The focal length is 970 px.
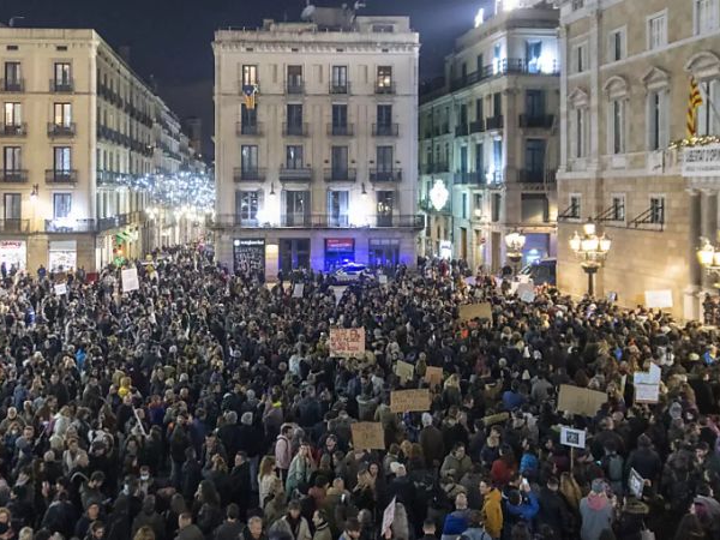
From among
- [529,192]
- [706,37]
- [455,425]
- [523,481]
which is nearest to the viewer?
[523,481]

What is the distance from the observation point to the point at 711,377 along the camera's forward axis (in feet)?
57.7

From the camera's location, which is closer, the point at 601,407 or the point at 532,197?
the point at 601,407

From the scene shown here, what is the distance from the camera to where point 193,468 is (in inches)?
488

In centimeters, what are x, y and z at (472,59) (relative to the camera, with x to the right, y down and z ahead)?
(678, -1276, 5905)

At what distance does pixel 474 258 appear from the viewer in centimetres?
5833

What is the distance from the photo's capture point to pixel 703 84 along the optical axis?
101ft

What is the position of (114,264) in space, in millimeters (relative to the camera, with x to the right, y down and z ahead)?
(-12642, -278, 49461)

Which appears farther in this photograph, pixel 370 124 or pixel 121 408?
pixel 370 124

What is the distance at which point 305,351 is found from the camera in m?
20.5

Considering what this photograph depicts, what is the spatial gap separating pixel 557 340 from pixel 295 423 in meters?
8.29

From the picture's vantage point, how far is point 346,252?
56.5 m

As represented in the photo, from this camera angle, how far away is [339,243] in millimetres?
56560

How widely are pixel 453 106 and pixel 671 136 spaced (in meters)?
30.7

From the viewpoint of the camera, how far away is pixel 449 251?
63573 millimetres

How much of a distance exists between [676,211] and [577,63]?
9640mm

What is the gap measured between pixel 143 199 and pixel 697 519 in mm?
71283

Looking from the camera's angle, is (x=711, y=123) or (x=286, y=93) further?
(x=286, y=93)

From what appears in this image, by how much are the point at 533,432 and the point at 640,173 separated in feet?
75.1

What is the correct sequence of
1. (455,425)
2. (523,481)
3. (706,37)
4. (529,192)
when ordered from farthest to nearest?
1. (529,192)
2. (706,37)
3. (455,425)
4. (523,481)

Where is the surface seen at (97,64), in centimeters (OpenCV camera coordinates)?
(-1546, -1214, 5657)

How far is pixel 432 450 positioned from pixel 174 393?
4979 mm

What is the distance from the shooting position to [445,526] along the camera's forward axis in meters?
10.5
